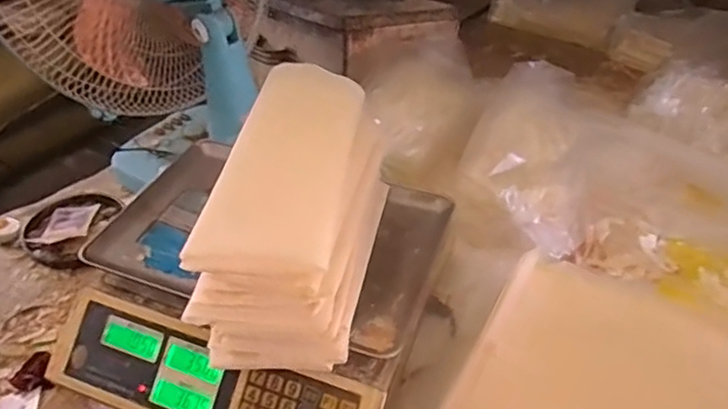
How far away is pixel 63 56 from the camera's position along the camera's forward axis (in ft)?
2.445

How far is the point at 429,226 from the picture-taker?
63.9 centimetres

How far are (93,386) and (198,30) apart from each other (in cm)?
43.5

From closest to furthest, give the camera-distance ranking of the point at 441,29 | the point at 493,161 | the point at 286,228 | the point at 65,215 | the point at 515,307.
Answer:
the point at 286,228
the point at 515,307
the point at 493,161
the point at 65,215
the point at 441,29

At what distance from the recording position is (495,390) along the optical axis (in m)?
0.533

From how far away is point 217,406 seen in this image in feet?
1.777

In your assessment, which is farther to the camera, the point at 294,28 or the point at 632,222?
the point at 294,28

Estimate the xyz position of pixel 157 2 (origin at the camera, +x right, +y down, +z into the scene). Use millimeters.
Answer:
(-277, -271, 789)

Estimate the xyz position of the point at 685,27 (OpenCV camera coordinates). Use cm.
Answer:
(61.0, -33.6, 111.9)

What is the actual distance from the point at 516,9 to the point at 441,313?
2.955 ft

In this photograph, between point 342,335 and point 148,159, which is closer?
point 342,335

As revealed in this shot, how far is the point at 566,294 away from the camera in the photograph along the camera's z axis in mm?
622

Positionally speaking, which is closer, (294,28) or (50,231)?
(50,231)

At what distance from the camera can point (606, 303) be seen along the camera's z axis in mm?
619

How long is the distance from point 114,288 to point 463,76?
0.626 meters

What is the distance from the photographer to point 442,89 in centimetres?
89.6

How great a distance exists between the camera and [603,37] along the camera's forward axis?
127.2 cm

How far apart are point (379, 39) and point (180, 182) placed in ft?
1.419

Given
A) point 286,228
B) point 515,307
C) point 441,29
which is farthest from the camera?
point 441,29

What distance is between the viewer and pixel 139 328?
579 mm

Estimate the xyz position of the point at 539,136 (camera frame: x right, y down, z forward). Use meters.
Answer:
(0.224, -0.086, 0.752)

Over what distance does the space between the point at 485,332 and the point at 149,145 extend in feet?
1.934

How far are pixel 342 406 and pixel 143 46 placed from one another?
0.565 metres
